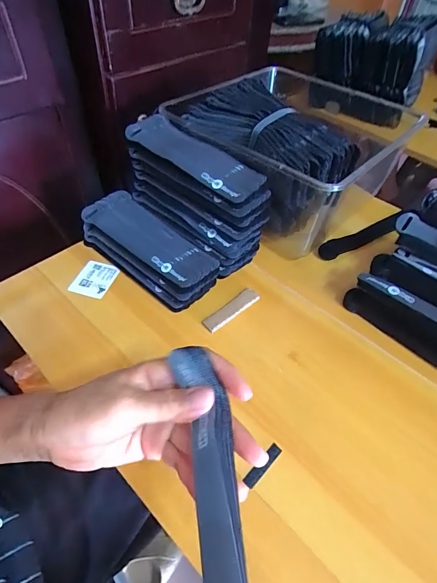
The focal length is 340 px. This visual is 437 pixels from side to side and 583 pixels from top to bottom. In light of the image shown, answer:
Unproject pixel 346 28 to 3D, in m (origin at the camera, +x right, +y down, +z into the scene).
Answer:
(0.304, -0.625, 0.817)

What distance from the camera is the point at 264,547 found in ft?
0.93

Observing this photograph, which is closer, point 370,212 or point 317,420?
point 317,420

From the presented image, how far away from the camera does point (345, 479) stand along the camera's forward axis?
0.33 metres

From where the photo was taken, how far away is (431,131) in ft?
2.92

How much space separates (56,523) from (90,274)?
291mm

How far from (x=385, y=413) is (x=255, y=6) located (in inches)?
28.23

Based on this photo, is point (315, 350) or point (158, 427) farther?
point (315, 350)

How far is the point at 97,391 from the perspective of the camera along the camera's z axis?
0.23m

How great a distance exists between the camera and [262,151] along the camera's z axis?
443mm

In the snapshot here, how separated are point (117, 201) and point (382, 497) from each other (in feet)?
1.56

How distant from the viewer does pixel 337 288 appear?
483 mm

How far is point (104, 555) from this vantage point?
1.187 ft

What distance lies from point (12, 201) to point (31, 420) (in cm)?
41.9

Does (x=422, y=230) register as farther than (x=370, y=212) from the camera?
No

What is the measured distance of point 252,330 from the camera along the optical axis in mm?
420

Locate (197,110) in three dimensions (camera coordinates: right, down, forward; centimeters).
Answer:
(-3.1, -26.1, 49.6)

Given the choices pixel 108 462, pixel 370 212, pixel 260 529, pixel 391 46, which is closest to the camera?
pixel 108 462

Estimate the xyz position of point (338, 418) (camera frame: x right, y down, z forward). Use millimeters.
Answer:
(130, 137, 372)

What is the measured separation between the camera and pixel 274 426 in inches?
13.84

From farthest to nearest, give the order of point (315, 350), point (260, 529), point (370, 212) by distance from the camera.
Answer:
point (370, 212) > point (315, 350) > point (260, 529)

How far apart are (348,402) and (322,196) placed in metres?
0.28

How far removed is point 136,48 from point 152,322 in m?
0.43
